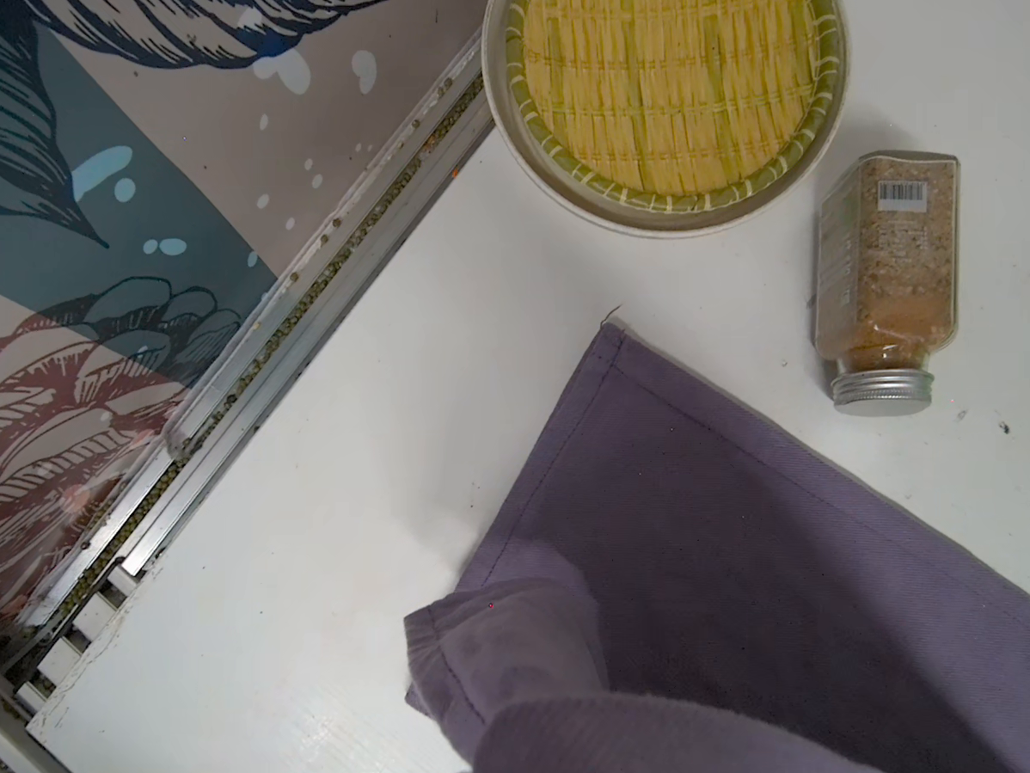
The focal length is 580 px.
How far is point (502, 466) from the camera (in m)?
0.317
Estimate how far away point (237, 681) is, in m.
0.307
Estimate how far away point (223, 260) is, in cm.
32.7
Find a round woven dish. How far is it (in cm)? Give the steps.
Position in the image: (667, 82)
Edges: (488, 100), (843, 100)
Apparent size = 843 - 488 = 355 px
Real size ~ 18.8 cm
Distance = focal length * real size / apparent size = 580 * 18.8 / 355 = 30.7 cm
